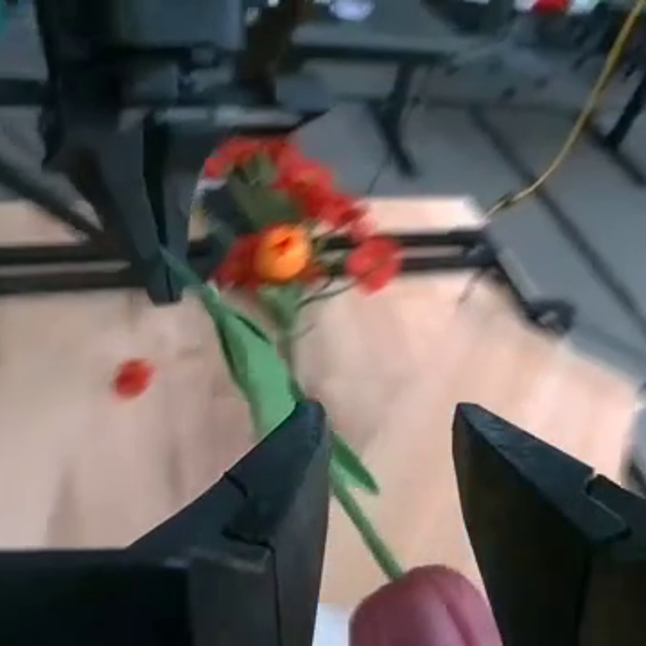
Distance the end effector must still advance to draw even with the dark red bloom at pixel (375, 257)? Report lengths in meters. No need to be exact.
0.35m.
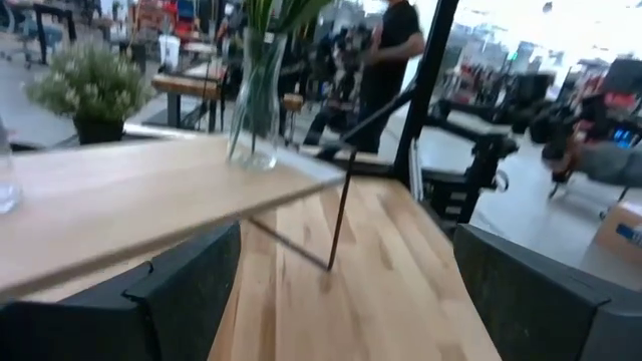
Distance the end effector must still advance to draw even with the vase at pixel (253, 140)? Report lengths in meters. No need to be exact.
0.27m.
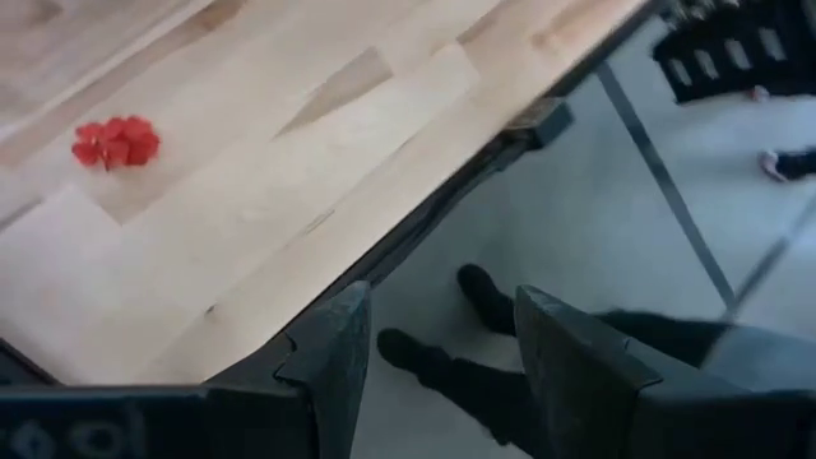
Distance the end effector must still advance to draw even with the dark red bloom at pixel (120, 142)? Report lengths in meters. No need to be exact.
0.20m.
